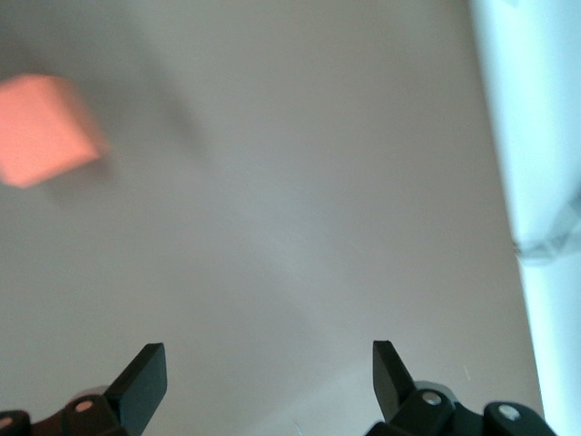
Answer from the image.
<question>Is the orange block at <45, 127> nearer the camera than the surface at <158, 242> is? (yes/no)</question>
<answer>yes</answer>
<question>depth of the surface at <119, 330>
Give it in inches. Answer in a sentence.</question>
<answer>From where the picture was taken, the surface at <119, 330> is about 15.0 in away.</answer>
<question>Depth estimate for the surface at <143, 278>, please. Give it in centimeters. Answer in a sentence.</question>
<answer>In camera coordinates, the surface at <143, 278> has a depth of 37.1 cm.</answer>
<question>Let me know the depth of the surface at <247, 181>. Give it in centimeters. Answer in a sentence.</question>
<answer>The z-distance from the camera to the surface at <247, 181> is 36.9 cm.</answer>
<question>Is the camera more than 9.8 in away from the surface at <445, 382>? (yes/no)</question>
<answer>yes</answer>
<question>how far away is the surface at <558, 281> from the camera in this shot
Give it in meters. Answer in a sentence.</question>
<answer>The z-distance from the camera to the surface at <558, 281> is 0.544 m.</answer>
